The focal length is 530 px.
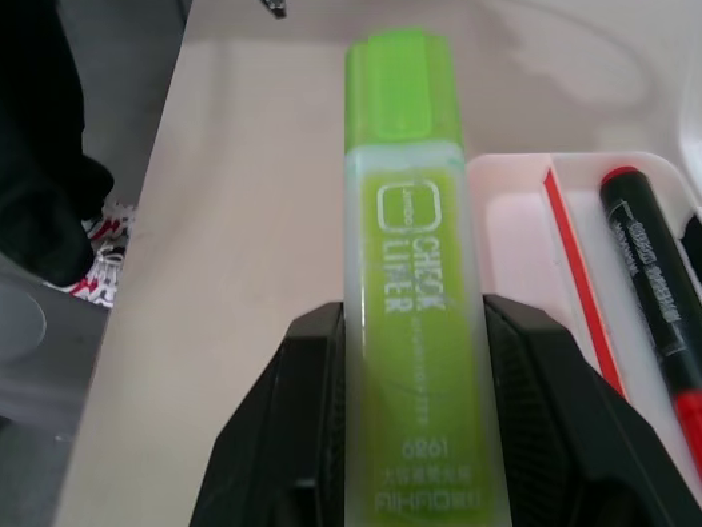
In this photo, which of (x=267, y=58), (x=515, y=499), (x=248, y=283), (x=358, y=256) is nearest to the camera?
(x=515, y=499)

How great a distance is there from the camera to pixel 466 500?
7.5cm

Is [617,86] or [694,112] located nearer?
[694,112]

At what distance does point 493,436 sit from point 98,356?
0.516 feet

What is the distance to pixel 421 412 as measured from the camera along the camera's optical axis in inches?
3.14

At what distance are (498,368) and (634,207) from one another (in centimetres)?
13.7

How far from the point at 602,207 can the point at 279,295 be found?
5.21 inches

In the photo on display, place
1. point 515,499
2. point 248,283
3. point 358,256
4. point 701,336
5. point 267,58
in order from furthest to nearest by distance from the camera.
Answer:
point 267,58
point 248,283
point 701,336
point 358,256
point 515,499

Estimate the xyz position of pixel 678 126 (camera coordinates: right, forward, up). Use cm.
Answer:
(15.1, 23.3, 6.4)

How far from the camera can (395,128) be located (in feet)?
0.353

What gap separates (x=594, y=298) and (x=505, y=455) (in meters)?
0.123

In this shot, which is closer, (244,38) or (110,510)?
(110,510)

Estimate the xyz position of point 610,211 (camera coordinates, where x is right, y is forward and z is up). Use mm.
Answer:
(98, 193, 20)

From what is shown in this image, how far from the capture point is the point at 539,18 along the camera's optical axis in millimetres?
299

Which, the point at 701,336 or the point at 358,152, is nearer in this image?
the point at 358,152

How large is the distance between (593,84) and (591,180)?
3.05 inches

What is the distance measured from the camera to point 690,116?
20.1 centimetres

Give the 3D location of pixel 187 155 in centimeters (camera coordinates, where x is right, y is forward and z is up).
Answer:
(-7.7, 25.0, 5.1)

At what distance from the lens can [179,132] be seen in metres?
0.261

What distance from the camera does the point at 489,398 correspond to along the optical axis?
81mm

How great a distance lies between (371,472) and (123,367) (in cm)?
13.5

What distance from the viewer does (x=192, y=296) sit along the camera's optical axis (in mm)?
202

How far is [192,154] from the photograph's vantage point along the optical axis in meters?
0.250
